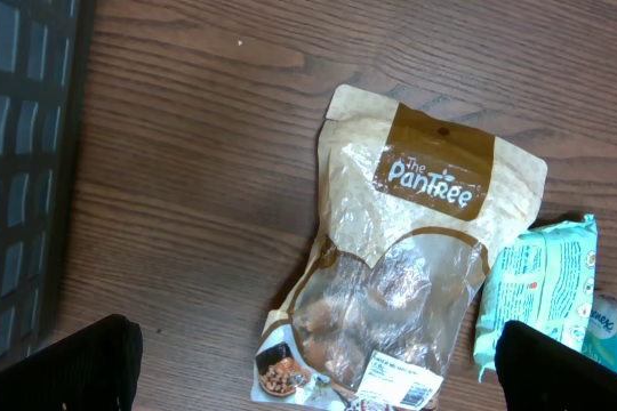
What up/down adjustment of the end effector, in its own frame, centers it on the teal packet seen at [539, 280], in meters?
down 0.085 meters

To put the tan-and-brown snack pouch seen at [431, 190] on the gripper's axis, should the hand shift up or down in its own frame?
down

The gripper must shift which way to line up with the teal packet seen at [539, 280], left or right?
right

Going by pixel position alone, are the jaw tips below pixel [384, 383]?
no

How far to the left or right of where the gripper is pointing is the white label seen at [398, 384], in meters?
right 0.057 meters

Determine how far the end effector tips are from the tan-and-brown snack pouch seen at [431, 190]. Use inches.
6.4 inches

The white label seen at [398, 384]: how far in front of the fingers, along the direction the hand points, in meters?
0.100 meters

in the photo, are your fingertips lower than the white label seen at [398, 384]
no

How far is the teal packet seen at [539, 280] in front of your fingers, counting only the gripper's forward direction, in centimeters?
13.5 centimeters

